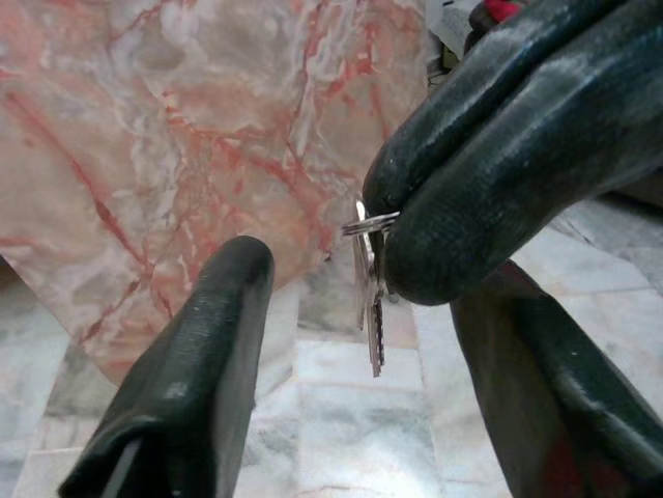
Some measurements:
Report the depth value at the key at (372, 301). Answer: 8.4 cm
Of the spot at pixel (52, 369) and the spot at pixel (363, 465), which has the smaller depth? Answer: The spot at pixel (363, 465)
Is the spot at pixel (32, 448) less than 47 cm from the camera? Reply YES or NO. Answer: NO
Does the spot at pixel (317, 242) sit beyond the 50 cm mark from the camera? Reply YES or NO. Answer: YES
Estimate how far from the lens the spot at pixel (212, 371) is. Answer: 5.9 cm
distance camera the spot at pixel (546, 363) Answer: 6.5 cm
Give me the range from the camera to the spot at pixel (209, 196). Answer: 72.2 cm
